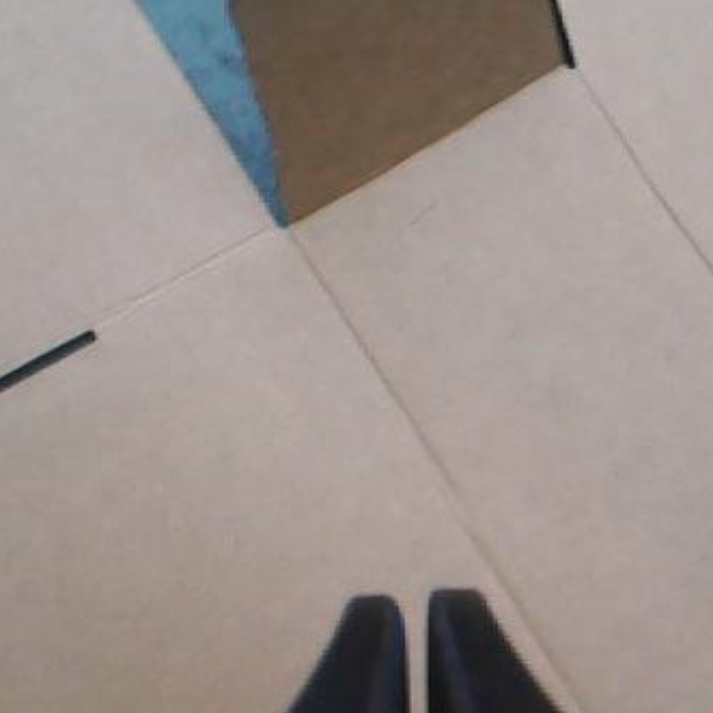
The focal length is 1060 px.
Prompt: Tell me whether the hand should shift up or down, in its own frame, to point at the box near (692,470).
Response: Down.

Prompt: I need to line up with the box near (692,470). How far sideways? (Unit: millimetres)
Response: Right by 85 millimetres.

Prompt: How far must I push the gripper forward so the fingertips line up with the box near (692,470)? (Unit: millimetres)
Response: 183 millimetres.

